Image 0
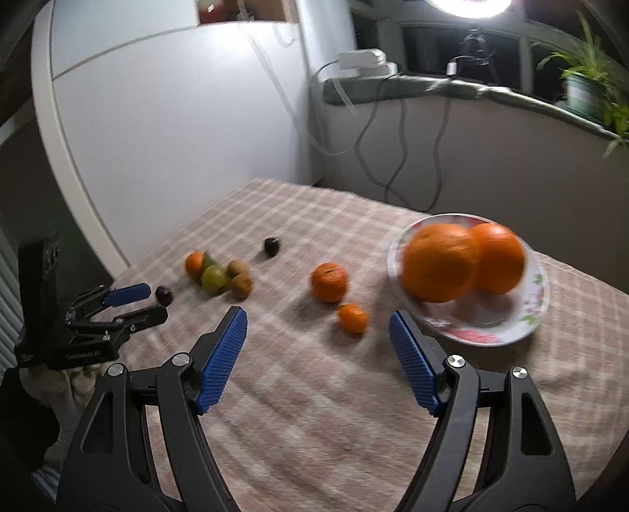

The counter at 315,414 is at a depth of 6 in.
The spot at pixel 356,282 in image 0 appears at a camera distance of 10 in.
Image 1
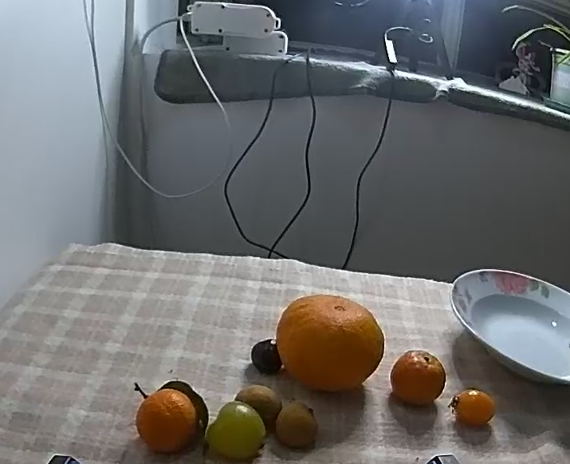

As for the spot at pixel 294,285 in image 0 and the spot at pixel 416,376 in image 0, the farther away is the spot at pixel 294,285 in image 0.
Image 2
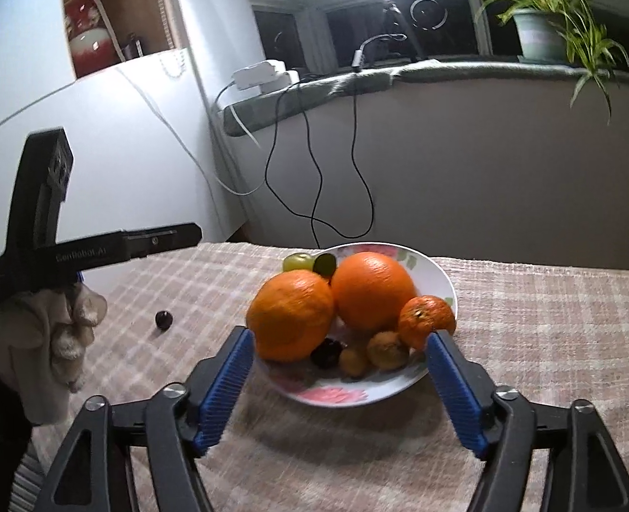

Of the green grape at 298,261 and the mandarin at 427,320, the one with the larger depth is the green grape.
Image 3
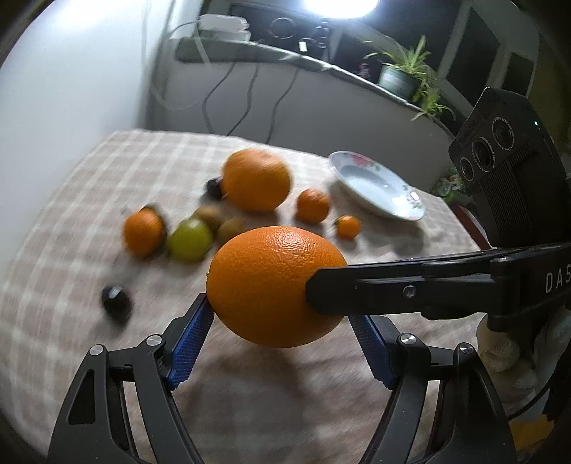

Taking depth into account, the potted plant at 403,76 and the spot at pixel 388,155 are 13 in apart.
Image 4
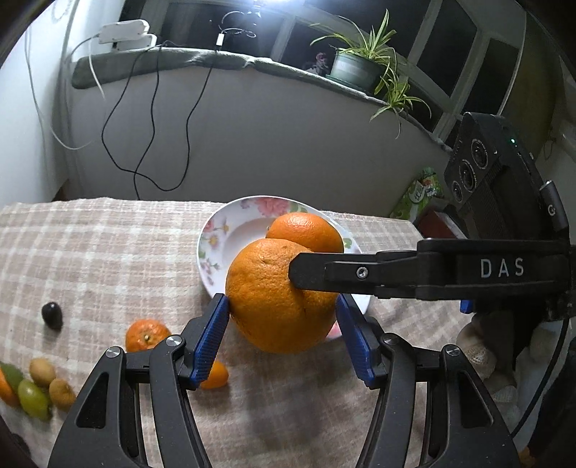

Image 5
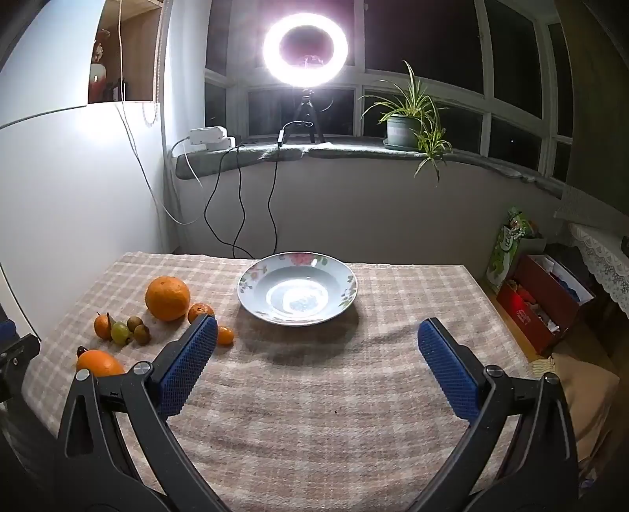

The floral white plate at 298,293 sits 15 in from the camera.
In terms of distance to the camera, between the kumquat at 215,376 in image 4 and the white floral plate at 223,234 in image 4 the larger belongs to the white floral plate.
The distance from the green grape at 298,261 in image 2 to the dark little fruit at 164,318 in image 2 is 8 in.
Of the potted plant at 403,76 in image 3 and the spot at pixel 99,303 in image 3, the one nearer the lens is the spot at pixel 99,303 in image 3.
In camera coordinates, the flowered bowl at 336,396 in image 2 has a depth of 7 in.
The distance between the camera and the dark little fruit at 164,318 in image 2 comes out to 13 in.
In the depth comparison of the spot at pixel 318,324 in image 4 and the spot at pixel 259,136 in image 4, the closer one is the spot at pixel 318,324 in image 4.
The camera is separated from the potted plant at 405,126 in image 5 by 24 in.
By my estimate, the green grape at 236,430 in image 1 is 10 in from the camera.
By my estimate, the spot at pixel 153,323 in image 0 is 7 in from the camera.
